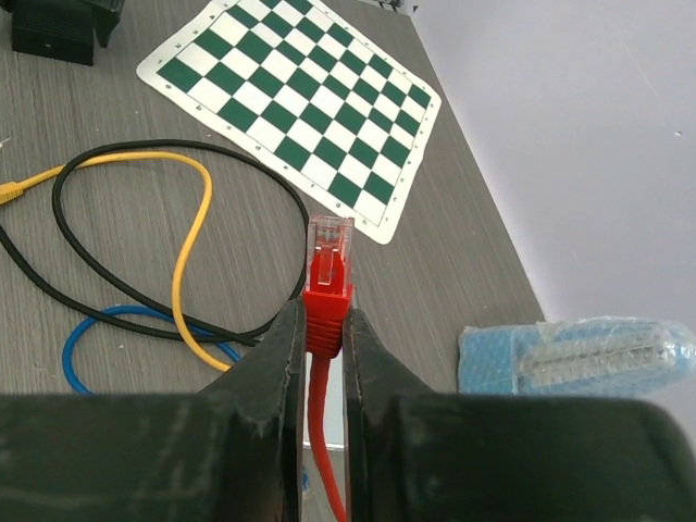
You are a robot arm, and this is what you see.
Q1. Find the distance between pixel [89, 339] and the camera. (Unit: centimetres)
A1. roughly 35.5cm

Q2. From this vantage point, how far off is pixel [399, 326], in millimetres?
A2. roughly 512mm

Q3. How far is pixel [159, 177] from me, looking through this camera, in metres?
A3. roughly 0.443m

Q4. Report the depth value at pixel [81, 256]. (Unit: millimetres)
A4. roughly 368mm

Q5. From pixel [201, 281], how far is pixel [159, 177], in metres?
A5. roughly 0.111m

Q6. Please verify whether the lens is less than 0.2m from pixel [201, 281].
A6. nope

